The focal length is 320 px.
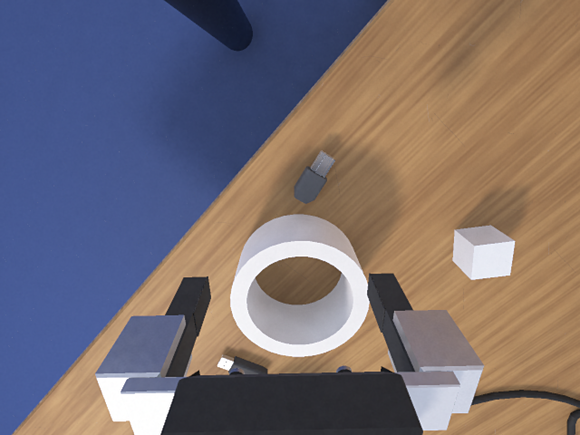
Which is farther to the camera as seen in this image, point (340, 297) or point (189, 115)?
point (189, 115)

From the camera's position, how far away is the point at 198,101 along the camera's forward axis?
3.093 ft

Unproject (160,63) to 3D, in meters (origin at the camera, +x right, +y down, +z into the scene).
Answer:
(-0.370, -0.440, 0.905)

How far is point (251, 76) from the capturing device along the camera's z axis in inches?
36.20

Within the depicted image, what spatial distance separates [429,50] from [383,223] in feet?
0.41

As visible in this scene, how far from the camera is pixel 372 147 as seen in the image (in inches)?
9.12

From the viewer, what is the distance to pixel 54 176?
1023 mm

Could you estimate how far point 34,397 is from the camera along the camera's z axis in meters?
1.39

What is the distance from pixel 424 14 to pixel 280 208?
16.1cm

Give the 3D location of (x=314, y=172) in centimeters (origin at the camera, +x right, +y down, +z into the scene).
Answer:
(1.8, -3.2, 22.7)

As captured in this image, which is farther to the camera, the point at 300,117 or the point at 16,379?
the point at 16,379

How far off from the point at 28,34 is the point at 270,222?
3.524 ft

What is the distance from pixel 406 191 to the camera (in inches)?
9.63

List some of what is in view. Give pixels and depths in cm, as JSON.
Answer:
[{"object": "block", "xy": [483, 252], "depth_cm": 23.2}, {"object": "plug", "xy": [314, 178], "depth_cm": 22.7}]

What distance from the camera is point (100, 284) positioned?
1177 mm

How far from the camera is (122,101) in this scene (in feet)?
3.09

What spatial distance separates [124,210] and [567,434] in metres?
1.16

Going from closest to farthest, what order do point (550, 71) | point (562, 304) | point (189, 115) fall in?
point (550, 71) → point (562, 304) → point (189, 115)
